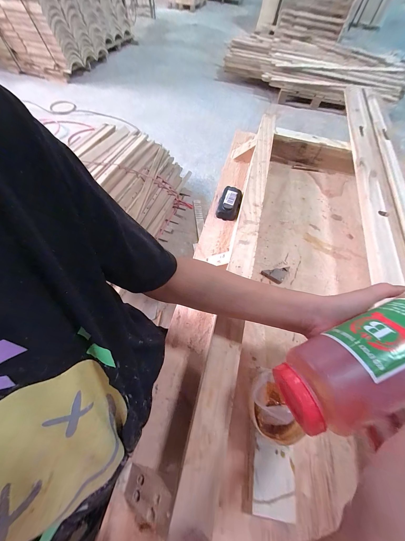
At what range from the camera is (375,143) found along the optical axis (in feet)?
1.820

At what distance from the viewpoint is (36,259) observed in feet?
0.440

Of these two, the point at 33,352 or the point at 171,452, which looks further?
the point at 171,452

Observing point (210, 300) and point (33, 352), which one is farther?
point (210, 300)

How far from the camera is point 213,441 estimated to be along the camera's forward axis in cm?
24.0

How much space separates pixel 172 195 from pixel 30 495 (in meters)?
1.398

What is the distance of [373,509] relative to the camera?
10.8 centimetres

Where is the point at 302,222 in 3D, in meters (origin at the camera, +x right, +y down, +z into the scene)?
(0.260, -0.124, 0.521)

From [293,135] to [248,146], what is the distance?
0.132 m

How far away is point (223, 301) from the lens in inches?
10.28

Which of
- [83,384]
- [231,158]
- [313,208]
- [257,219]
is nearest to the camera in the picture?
[83,384]

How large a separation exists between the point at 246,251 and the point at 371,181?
1.268 ft

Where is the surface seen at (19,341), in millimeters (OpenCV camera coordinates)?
(-117, 45, 129)

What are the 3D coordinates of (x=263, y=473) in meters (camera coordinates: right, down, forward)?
(0.080, 0.268, 0.266)

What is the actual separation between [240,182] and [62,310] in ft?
1.809

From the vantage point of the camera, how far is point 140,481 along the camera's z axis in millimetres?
256

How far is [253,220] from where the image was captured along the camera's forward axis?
1.376ft

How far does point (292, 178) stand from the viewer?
0.609 metres

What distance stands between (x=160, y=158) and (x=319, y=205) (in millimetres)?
1223

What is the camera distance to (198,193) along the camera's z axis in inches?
64.16

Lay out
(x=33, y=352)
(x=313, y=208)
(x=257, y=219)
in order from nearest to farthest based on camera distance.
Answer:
(x=33, y=352), (x=257, y=219), (x=313, y=208)

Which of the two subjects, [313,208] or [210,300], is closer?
[210,300]

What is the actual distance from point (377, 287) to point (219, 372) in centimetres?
22.3
